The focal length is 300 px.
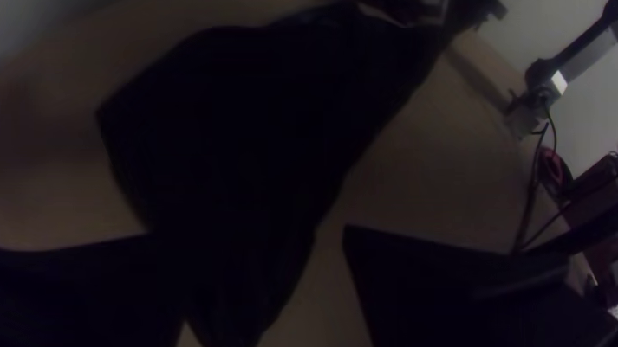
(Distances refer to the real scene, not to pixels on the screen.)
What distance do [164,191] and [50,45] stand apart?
36.7cm

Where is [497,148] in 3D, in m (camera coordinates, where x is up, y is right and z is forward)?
(0.038, 0.332, 0.449)

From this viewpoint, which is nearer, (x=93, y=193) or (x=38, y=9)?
(x=93, y=193)

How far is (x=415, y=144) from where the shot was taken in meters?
0.40

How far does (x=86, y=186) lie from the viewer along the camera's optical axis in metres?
0.26

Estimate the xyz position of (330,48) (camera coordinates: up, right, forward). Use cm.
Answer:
(19.9, 3.8, 44.7)

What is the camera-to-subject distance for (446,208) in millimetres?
359

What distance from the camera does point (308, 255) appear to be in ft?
0.94

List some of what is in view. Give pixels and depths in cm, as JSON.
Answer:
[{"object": "t-shirt", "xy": [243, 132], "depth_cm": 33.3}]

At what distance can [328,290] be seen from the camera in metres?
0.28

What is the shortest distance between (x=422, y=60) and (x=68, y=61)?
0.61 m

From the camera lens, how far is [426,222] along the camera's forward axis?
0.34 metres

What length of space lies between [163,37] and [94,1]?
304 mm

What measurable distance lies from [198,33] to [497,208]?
0.53 m

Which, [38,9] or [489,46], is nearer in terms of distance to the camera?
[38,9]

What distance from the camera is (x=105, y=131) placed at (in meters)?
0.29

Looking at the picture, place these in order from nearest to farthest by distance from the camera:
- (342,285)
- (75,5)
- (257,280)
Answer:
(257,280) → (342,285) → (75,5)

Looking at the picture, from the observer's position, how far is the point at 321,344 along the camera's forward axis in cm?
24.8
